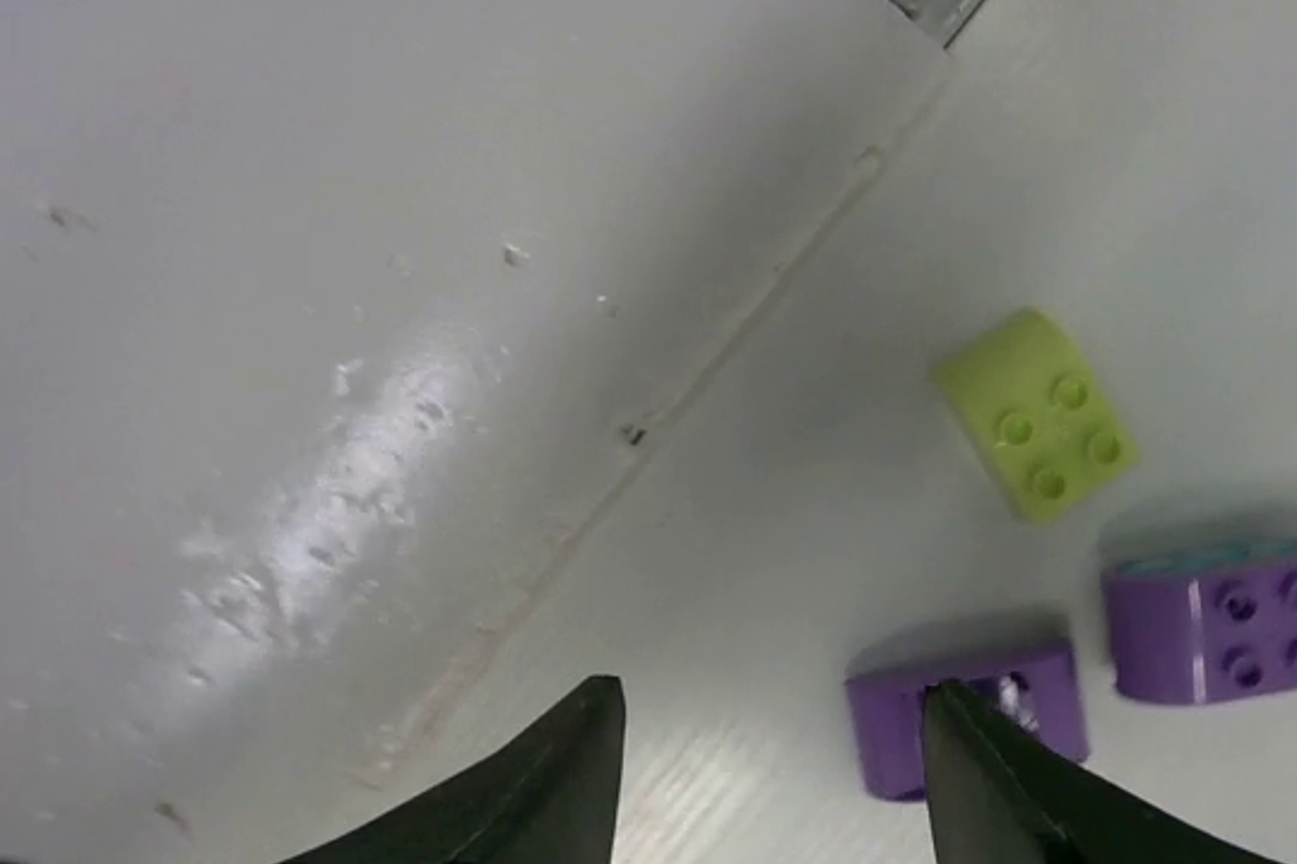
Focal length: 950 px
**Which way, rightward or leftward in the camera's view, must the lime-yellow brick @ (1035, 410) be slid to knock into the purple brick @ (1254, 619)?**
rightward

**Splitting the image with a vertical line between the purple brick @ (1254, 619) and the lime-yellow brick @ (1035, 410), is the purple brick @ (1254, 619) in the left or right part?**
right

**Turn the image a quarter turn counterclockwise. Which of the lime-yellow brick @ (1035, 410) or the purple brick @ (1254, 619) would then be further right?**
the purple brick

